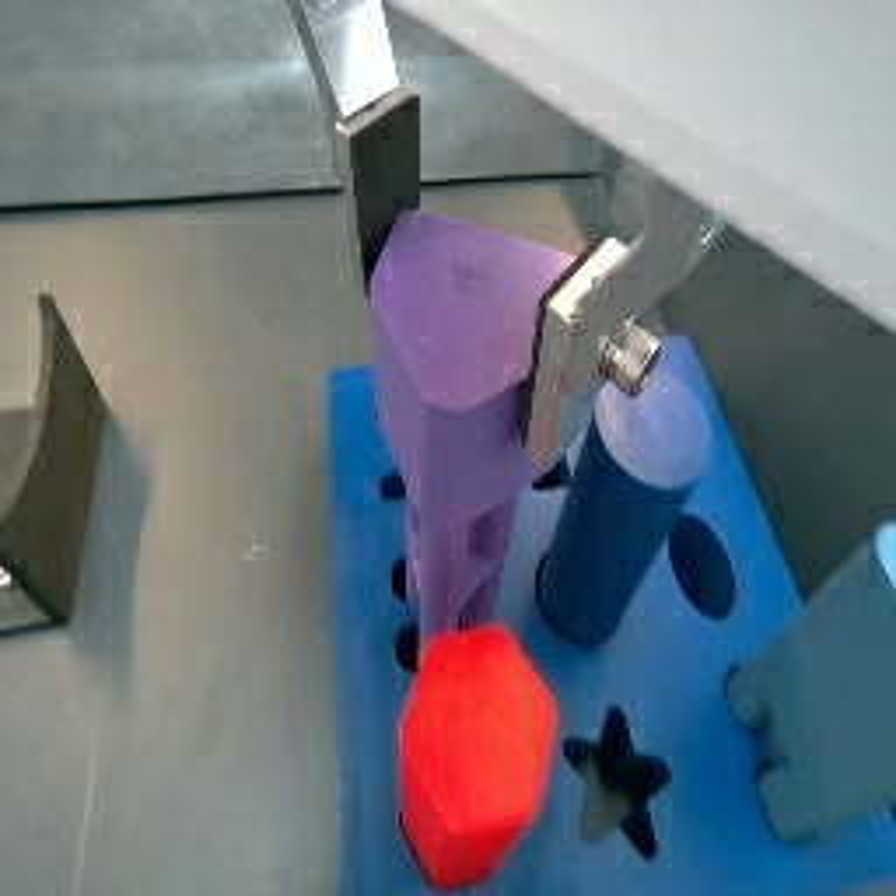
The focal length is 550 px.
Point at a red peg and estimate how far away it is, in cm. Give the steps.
Pixel: (470, 740)
Edges: (400, 757), (551, 757)
Size in the image = 551 − 400 = 151 px
True size ≈ 3.8 cm
Depth = focal length × true size ÷ size in the image = 550 × 3.8 ÷ 151 = 13.8 cm
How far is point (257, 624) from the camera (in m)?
0.304
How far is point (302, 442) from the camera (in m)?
0.361
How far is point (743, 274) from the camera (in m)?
0.366
